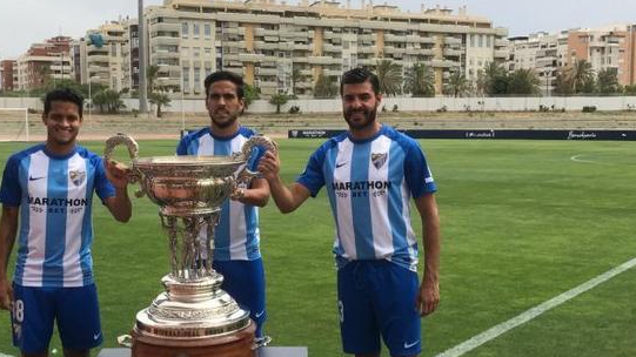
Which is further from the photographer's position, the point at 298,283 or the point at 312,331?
the point at 298,283

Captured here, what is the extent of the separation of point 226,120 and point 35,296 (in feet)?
4.43

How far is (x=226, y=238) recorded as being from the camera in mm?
4196

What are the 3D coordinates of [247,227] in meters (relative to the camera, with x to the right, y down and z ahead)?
(-0.39, 0.27, 4.24)

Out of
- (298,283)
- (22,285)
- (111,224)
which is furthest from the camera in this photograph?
(111,224)

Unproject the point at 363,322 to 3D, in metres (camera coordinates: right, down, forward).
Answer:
(0.22, 0.69, 3.69)

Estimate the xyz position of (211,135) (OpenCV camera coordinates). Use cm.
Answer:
(-60, -24, 430)

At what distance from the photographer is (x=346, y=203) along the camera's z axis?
367cm

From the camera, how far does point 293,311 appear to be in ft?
22.2

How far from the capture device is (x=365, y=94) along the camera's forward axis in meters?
3.50

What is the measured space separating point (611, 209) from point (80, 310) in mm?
12144

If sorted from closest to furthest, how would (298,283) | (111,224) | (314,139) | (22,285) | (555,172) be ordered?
(22,285) < (298,283) < (111,224) < (555,172) < (314,139)

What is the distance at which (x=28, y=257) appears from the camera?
3.56 m

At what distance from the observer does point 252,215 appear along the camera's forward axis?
4292mm

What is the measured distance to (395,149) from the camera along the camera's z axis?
11.9 ft

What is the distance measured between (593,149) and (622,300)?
28.1m

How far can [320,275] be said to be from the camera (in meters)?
8.35

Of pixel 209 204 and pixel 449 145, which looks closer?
pixel 209 204

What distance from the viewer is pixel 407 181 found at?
3.68m

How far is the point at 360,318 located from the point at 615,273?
582cm

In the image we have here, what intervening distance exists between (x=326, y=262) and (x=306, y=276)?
84cm

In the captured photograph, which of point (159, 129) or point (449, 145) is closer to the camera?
point (449, 145)

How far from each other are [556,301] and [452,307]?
3.46 feet
